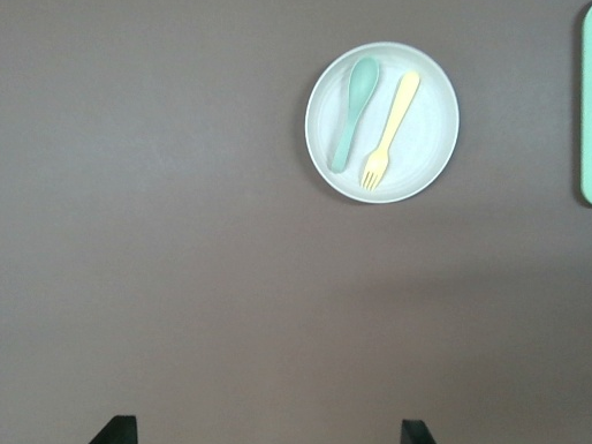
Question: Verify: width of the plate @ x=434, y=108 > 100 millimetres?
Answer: yes

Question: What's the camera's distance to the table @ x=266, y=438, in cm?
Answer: It's 70.0 centimetres away.

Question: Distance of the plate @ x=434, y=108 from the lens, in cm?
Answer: Around 59.1 centimetres.

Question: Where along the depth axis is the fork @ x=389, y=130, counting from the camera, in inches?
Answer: Its depth is about 23.4 inches.

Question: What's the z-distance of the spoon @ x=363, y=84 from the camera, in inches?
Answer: It's about 22.6 inches away.

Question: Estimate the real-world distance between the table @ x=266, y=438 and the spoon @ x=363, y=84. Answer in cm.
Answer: Approximately 53.5 centimetres.

